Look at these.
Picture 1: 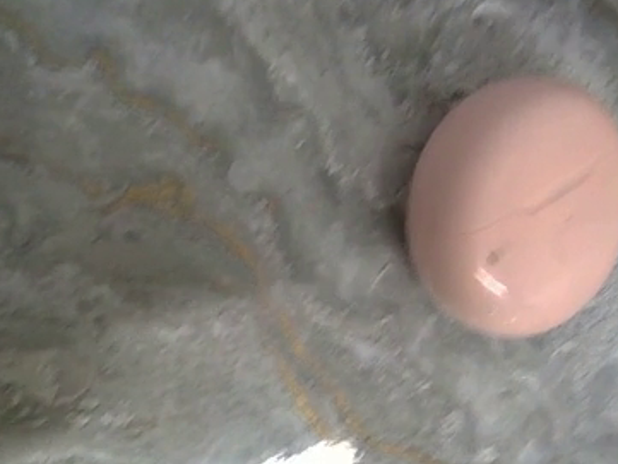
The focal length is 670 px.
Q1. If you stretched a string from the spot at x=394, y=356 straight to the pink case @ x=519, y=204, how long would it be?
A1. 4.2cm

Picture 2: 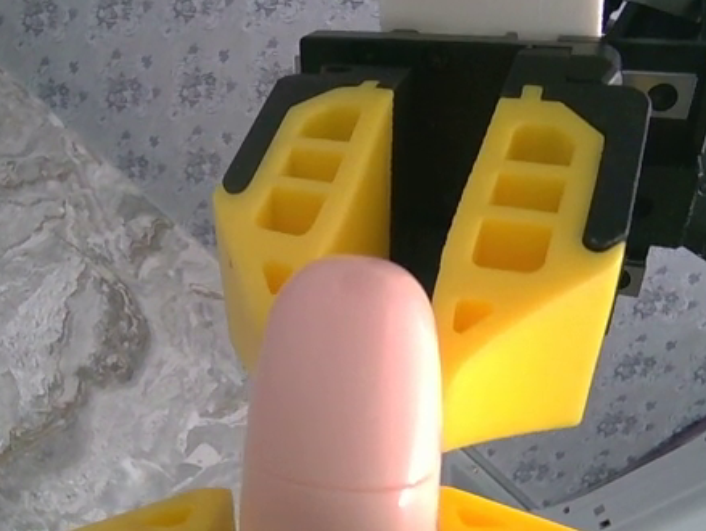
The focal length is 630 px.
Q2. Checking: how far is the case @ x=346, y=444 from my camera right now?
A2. 6.4cm

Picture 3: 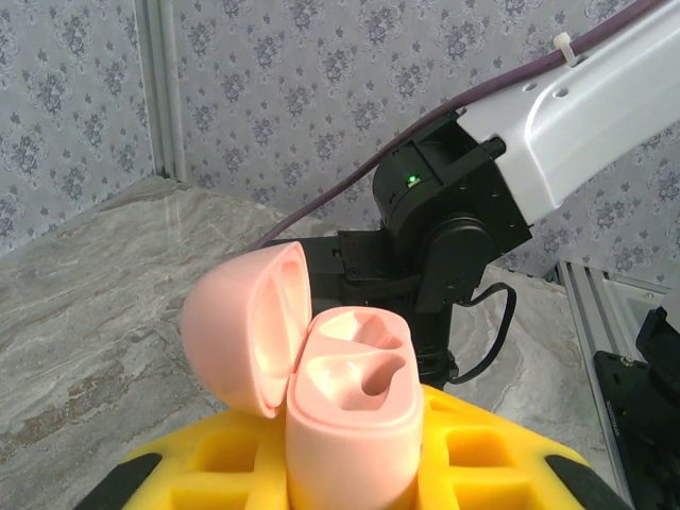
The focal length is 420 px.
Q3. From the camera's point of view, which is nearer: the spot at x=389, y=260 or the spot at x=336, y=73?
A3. the spot at x=389, y=260

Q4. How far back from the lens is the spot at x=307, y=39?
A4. 62.5cm

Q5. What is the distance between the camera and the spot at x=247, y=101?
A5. 70.6cm

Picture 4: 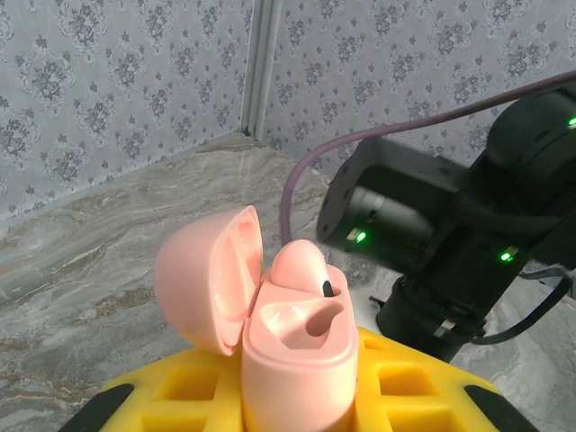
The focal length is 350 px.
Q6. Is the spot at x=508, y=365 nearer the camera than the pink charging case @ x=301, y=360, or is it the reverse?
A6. the pink charging case @ x=301, y=360

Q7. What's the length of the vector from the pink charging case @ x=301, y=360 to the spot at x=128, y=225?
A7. 50.6cm

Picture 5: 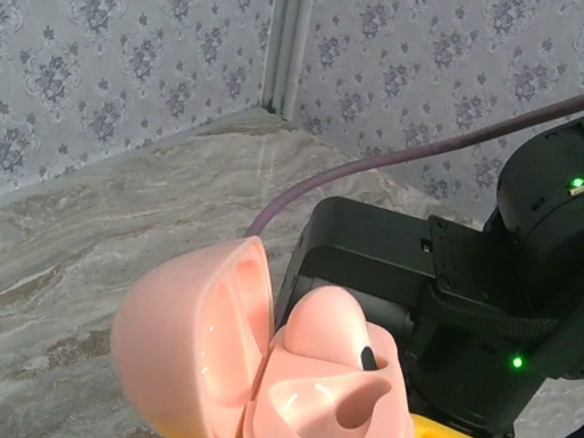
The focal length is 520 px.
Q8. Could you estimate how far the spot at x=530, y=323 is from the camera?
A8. 16.7cm

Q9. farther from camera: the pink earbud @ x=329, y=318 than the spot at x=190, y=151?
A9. no

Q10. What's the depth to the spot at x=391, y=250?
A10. 19.0cm

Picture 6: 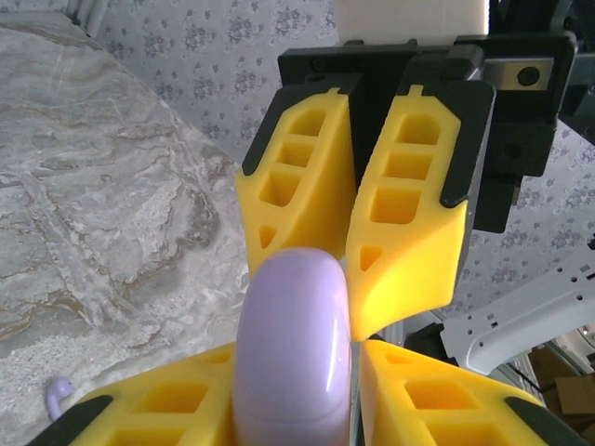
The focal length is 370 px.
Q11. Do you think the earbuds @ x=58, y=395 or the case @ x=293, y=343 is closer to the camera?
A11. the case

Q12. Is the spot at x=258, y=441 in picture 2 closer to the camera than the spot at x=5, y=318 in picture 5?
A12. yes

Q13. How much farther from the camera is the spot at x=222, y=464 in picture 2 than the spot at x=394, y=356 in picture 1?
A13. 35.9cm

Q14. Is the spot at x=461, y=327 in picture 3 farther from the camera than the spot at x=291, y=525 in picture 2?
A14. yes

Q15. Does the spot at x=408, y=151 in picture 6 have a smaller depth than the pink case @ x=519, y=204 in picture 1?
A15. yes

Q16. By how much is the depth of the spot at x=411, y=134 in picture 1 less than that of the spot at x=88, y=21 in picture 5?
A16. 42.6cm

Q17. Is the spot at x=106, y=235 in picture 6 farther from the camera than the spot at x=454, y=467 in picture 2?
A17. no

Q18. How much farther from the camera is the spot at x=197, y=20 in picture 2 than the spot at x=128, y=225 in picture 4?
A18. 13.6cm

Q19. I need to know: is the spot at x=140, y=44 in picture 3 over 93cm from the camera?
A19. no

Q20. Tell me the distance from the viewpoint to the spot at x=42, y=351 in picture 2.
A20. 43.7cm

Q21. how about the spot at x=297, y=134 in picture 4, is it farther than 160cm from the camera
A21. no

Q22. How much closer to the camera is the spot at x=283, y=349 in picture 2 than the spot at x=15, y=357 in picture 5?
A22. 32.2cm

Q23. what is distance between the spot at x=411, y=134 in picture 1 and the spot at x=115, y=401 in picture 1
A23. 7.5cm

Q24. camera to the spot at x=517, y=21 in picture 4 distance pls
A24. 51.1cm

